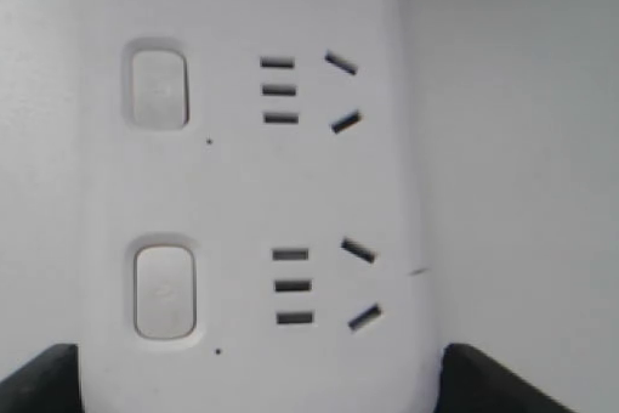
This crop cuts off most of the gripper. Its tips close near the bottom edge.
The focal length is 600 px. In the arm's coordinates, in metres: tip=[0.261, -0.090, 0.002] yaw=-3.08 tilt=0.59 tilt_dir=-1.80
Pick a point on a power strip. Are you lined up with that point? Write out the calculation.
Power strip: pixel (260, 390)
Where the gripper would land: (265, 411)
Gap right in the image ≈ -0.004 m
Gap up in the image ≈ 0.004 m
Image right, in the arm's axes = (cos(yaw), sin(yaw)) = (cos(-3.08), sin(-3.08)) = (-0.998, -0.062)
Image up, in the arm's axes = (-sin(yaw), cos(yaw)) = (0.062, -0.998)
Move = gap right × image right + gap up × image up = -0.004 × (-0.998, -0.062) + 0.004 × (0.062, -0.998) = (0.004, -0.004) m
New position = tip + move = (0.261, -0.090) + (0.004, -0.004) = (0.265, -0.094) m
Length of the move = √(0.004² + (-0.004)²) = 0.006 m
Lined up (within 0.02 m)? 0.006 < 0.02, so yes
